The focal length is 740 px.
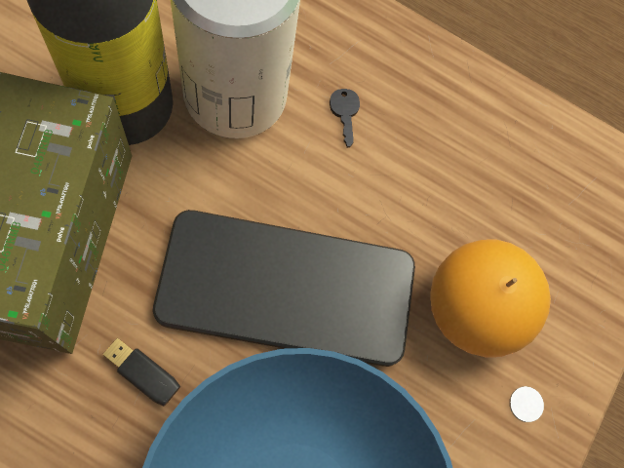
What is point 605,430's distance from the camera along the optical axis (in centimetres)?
137.5

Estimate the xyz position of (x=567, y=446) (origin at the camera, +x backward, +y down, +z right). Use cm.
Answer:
(-43.1, 12.5, 15.1)

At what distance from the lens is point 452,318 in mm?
401

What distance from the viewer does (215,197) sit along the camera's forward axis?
45.7 centimetres

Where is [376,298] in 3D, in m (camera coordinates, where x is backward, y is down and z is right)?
(-0.439, 0.039, 0.039)

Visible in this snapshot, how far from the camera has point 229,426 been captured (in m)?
0.401

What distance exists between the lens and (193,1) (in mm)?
357

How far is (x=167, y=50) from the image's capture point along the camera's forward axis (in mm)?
485

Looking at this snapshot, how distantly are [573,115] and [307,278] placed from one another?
0.723 ft

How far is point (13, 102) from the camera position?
0.381 m

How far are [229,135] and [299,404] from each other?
0.170m

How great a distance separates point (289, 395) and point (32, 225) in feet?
0.525

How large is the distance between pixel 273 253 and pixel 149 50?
0.444 feet

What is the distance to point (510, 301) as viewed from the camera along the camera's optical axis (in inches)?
15.37

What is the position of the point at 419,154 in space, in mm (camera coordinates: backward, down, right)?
(-480, -52, 70)

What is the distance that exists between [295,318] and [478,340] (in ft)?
0.344

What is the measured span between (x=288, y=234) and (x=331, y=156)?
0.063 meters

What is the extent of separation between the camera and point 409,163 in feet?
1.566
